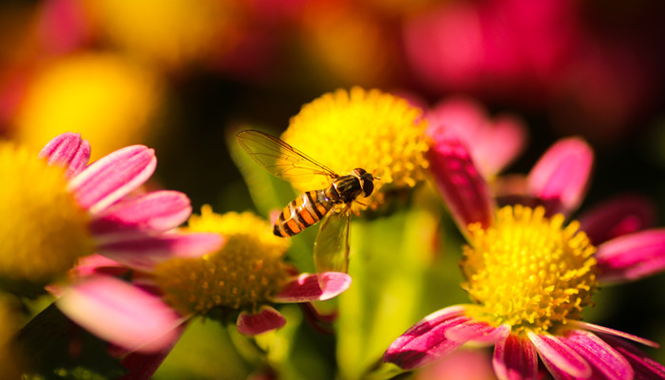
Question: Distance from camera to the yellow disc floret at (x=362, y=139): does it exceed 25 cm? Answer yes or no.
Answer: no

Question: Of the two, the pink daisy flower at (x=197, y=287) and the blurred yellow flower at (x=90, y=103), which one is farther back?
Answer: the blurred yellow flower

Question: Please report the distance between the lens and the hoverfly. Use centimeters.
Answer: 10.2 cm

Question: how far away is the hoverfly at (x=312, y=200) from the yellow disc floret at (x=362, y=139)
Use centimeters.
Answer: 0.7 cm

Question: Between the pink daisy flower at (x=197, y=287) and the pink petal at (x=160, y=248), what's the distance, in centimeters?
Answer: 0.6 cm

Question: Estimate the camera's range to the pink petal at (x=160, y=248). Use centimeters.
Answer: 8.8 cm

